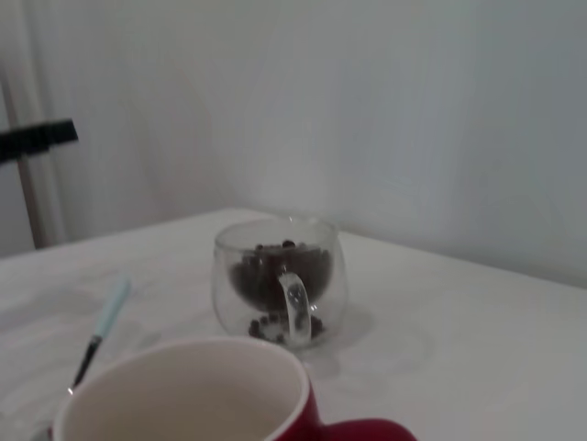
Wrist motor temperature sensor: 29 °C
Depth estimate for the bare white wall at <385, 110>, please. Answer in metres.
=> 0.561 m
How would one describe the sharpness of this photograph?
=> Soft and somewhat blurry
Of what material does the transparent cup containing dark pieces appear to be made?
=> It appears to be made of clear glass.
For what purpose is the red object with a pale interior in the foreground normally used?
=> Drinking beverages
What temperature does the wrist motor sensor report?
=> 29 °C
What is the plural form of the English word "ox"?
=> Oxen
